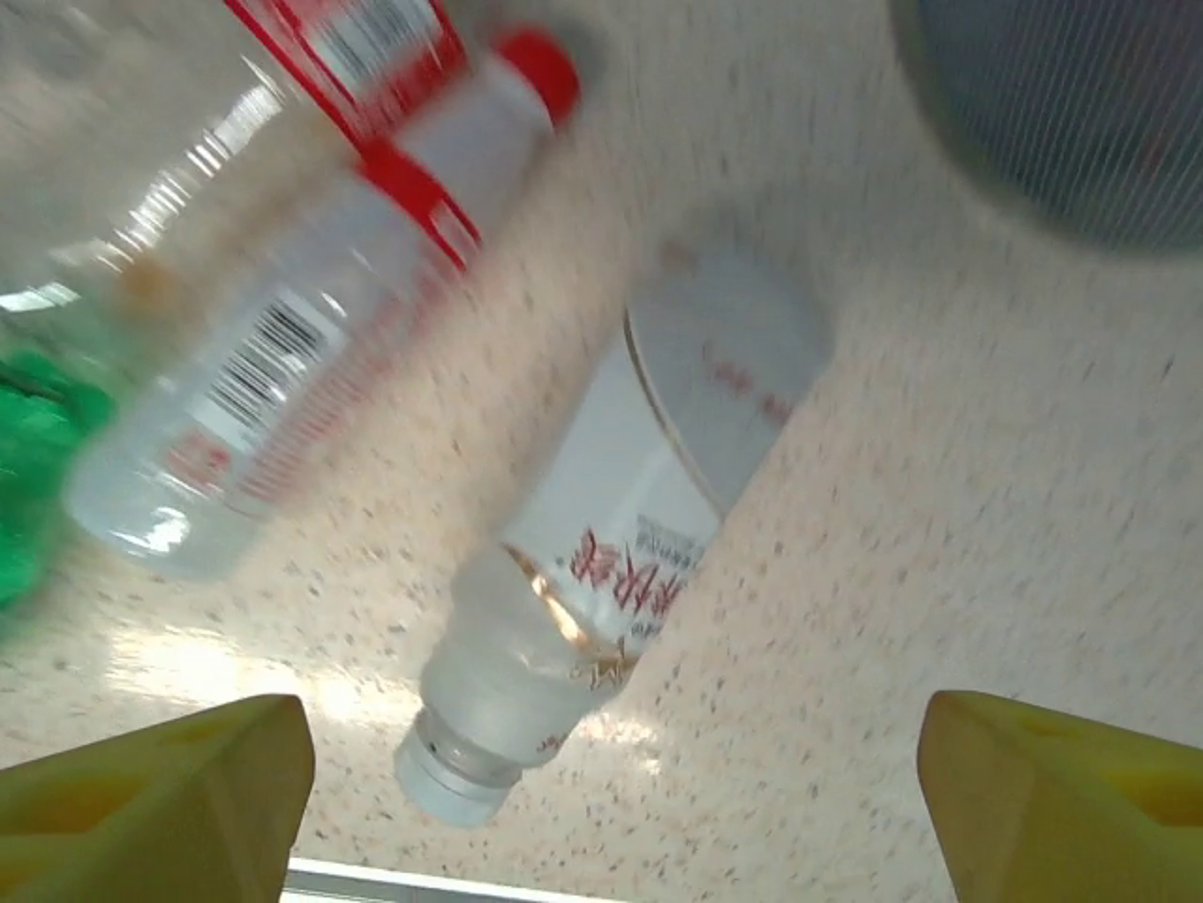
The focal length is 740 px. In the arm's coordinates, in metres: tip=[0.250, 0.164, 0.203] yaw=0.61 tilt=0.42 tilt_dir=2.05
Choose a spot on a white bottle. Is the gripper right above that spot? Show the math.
White bottle: at (177, 488)
Going straight down, the gripper lands at: (588, 564)
Offset right in the image: about -0.118 m
Offset up in the image: about 0.023 m
Image right, in the arm's axes = (cos(yaw), sin(yaw)) = (cos(0.61), sin(0.61)) = (0.820, 0.573)
Image up, in the arm's axes = (-sin(yaw), cos(yaw)) = (-0.573, 0.820)
Move = offset right * image right + offset up * image up = -0.118 * (0.820, 0.573) + 0.023 * (-0.573, 0.820) = (-0.110, -0.049) m
Target = tip + move = (0.250, 0.164) + (-0.110, -0.049) = (0.140, 0.115) m
Length of the move = sqrt((-0.110)^2 + (-0.049)^2) = 0.120 m
Lined up (within 0.02 m)? 0.120 >= 0.02, so no
